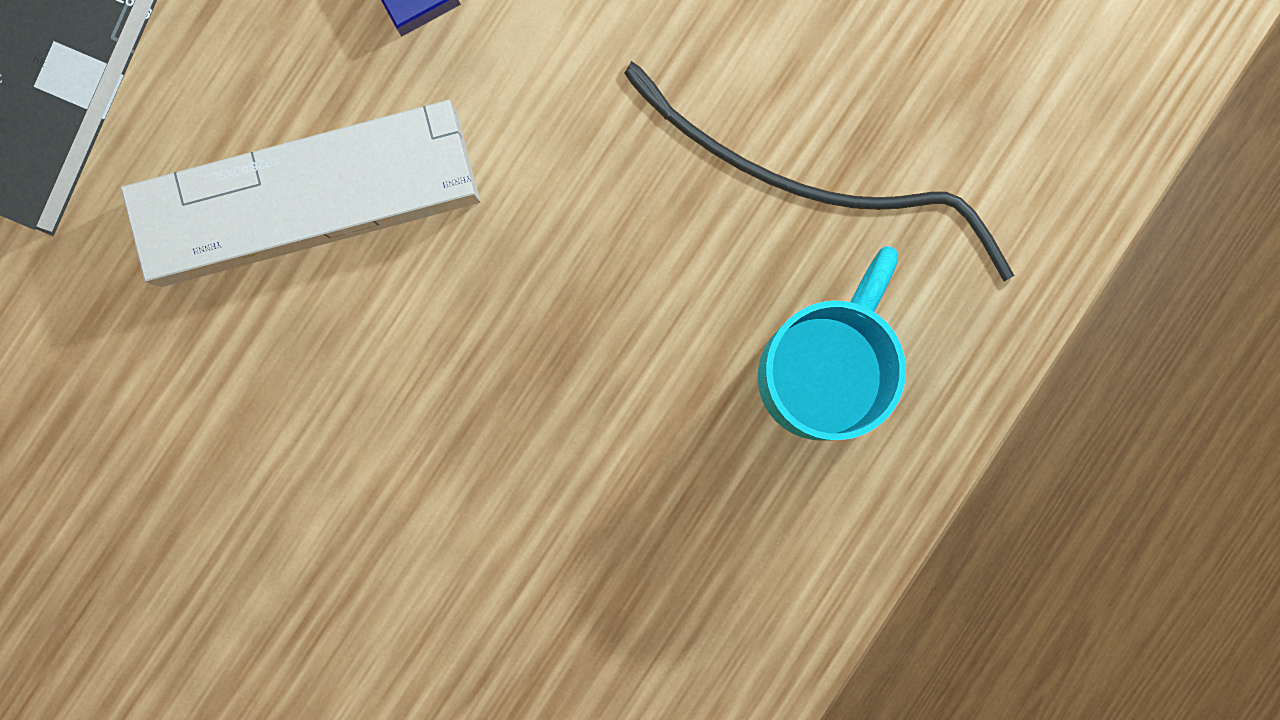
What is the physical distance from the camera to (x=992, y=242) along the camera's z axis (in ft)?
3.405

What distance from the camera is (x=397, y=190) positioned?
1.013 m

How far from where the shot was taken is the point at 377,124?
1014 millimetres

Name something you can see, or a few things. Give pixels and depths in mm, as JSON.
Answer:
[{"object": "mug", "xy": [836, 363], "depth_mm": 1039}]

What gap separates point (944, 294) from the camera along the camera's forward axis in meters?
1.044

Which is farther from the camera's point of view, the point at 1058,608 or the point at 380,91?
the point at 1058,608

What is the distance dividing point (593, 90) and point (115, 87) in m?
0.251

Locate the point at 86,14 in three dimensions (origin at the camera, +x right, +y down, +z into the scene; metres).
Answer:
(-0.282, -0.176, 1.023)

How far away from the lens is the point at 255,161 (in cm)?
101.4

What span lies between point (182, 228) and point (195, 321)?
0.058 meters

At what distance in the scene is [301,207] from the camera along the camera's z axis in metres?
1.013

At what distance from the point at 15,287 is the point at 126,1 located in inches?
6.34

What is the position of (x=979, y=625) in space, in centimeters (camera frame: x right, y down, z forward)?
(29.2, 22.8, 172.5)

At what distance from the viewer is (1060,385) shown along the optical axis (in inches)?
68.23

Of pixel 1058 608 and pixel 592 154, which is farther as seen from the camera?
pixel 1058 608

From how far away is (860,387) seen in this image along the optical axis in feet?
3.406

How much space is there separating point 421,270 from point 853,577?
0.903 feet
